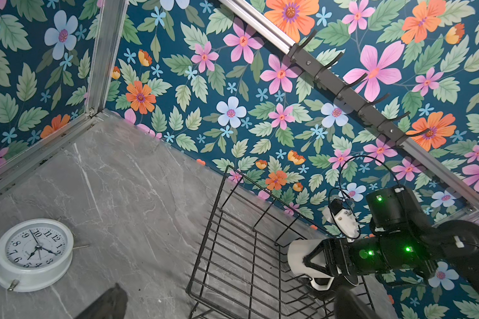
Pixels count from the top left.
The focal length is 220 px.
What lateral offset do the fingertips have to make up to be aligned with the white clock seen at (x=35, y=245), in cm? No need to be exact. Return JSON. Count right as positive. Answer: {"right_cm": -27}
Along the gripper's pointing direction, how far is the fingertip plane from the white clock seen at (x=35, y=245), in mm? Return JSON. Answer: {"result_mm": 174}
